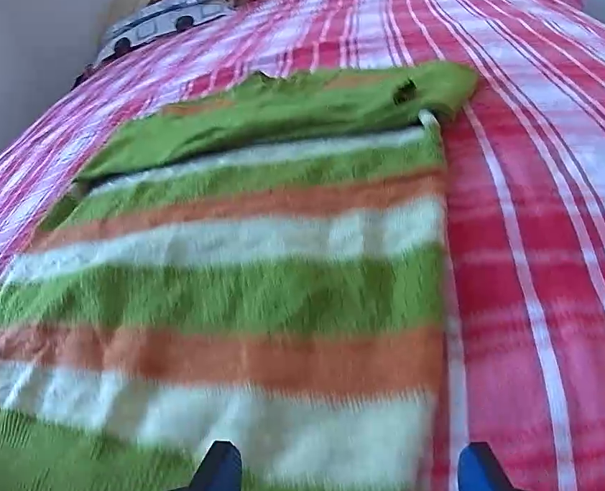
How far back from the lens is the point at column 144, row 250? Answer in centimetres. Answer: 30.0 cm
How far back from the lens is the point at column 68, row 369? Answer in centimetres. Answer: 25.3 cm
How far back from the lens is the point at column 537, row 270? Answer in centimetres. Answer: 20.7 cm
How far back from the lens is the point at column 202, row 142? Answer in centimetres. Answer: 41.4 cm
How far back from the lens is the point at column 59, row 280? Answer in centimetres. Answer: 32.4 cm
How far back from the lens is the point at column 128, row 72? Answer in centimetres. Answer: 114.8 cm
